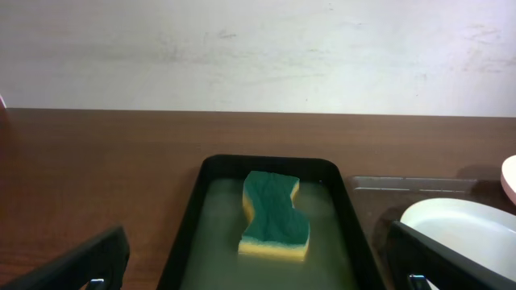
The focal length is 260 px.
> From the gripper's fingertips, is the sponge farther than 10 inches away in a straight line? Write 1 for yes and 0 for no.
0
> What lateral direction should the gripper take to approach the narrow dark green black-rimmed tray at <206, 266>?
left
